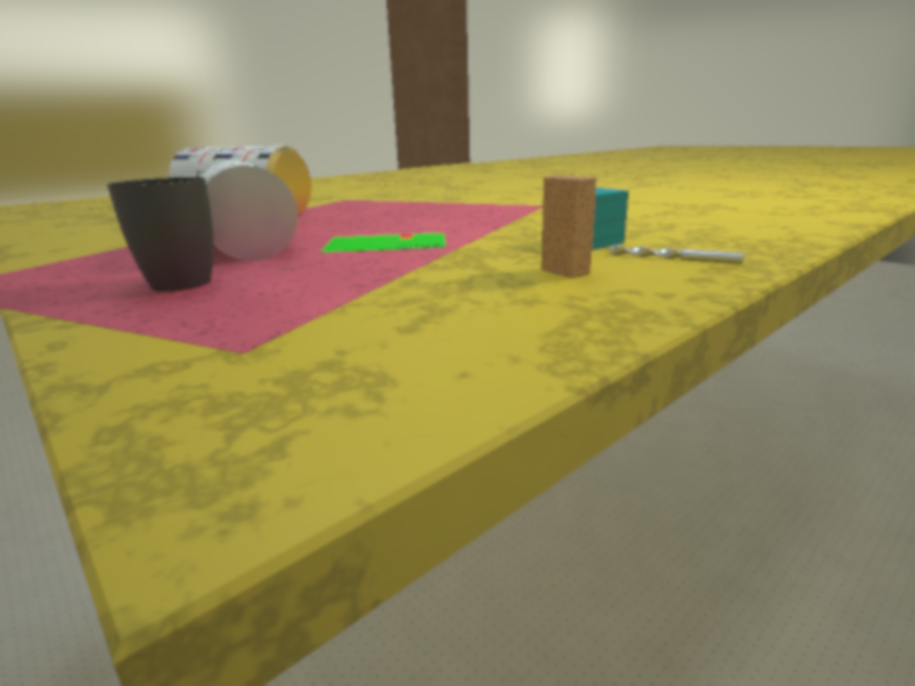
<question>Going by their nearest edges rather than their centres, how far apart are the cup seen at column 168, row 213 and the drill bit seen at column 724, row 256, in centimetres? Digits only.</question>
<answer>23.3</answer>
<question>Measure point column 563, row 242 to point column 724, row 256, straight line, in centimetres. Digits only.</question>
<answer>9.7</answer>
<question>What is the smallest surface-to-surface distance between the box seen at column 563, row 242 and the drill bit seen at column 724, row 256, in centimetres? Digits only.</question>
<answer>4.2</answer>
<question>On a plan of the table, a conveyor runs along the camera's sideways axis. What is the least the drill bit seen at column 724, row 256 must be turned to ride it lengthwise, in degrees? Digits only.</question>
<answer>26</answer>
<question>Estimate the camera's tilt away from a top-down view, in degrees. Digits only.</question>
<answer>68</answer>
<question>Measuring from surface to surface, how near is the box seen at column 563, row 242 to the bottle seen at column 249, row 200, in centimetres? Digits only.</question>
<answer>16.3</answer>
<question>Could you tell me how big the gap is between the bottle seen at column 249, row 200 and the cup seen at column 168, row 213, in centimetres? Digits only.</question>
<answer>1.9</answer>
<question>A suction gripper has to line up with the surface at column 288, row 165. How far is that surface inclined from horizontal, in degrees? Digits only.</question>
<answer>90</answer>
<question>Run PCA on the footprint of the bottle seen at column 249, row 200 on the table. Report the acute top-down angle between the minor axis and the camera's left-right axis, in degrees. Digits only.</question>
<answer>26</answer>
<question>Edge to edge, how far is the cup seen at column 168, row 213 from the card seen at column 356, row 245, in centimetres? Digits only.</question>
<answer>7.7</answer>
